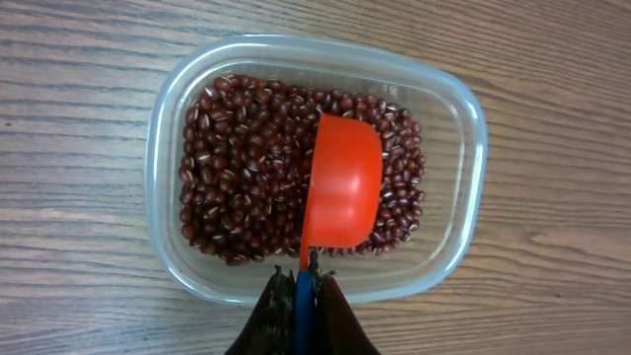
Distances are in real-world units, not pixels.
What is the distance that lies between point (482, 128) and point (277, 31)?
0.429ft

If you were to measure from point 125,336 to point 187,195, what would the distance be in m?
0.12

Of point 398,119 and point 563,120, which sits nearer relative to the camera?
point 398,119

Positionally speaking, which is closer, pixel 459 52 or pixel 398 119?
pixel 398 119

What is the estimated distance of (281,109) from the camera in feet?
0.54

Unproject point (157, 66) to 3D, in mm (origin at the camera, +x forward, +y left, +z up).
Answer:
(182, 89, 63)

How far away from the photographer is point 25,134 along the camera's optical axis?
0.17 meters

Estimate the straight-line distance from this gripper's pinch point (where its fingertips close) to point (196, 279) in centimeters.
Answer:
6.3

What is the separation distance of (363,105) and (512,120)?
15.4 centimetres

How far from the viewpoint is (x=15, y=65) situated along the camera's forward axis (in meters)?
0.16

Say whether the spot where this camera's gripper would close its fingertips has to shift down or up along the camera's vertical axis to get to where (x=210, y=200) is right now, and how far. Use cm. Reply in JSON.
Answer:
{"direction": "up", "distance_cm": 2.3}

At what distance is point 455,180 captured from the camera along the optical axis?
0.17 meters

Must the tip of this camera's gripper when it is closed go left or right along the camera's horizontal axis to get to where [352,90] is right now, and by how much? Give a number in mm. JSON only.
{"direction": "right", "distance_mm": 22}

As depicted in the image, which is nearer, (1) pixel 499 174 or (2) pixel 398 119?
(2) pixel 398 119

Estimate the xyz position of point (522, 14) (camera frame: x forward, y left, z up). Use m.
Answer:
(0.245, -0.162, 0.125)

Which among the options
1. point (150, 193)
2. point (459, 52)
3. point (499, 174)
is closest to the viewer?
point (150, 193)

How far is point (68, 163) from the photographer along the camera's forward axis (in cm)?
17.7

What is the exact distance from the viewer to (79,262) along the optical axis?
18.6 cm

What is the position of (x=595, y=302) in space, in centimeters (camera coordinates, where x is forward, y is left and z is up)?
(32.3, -28.8, -12.8)

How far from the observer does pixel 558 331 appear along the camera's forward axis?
314 millimetres

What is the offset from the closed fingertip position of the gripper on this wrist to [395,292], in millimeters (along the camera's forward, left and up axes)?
(68, -42, -24)

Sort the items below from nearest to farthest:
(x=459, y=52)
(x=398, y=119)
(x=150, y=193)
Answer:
1. (x=150, y=193)
2. (x=398, y=119)
3. (x=459, y=52)

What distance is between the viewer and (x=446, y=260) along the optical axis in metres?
0.17

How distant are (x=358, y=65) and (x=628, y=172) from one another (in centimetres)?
33.3

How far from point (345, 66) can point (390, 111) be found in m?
0.06

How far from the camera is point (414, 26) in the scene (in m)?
0.22

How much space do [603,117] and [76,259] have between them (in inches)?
16.78
